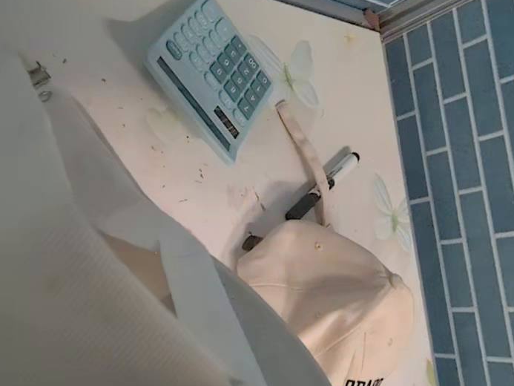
Would you say the calculator seen at (202, 65) is wider than 26cm? Nope.
How far would I have to move to get from the strap seen at (286, 115) to the calculator seen at (202, 65) in a straight line, in centimetres? Roughly is fine. Approximately 13cm.
From the camera's point of view, which is nearer: the strap seen at (286, 115) or the calculator seen at (202, 65)? The calculator.
